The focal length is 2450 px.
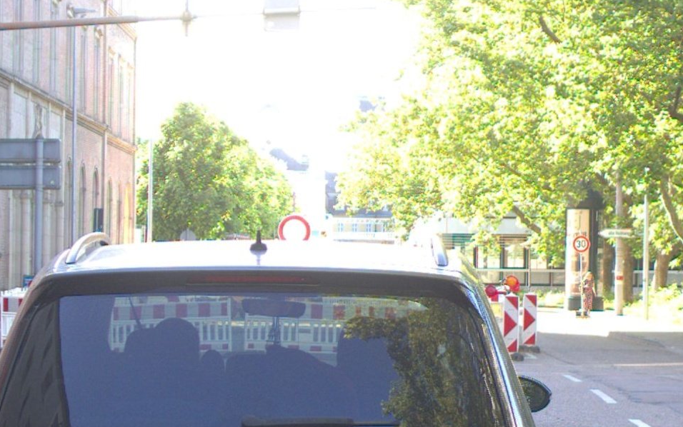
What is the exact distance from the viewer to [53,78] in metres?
61.7

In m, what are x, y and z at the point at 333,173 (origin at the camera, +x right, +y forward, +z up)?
(-0.15, 43.71, 0.70)

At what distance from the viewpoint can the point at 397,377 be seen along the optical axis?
614cm

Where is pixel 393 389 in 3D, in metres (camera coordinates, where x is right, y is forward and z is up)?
(0.13, 6.18, -0.44)

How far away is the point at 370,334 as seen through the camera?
633cm

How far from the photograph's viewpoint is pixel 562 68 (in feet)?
205

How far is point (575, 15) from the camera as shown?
63373 mm

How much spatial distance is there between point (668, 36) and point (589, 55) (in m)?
7.85

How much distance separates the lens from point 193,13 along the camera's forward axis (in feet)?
127

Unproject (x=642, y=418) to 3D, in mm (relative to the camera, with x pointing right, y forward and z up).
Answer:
(3041, 24631, -2052)

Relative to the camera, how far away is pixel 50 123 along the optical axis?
6084 centimetres

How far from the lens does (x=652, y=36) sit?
56608 mm

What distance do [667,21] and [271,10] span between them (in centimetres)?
2100

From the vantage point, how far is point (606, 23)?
193 feet
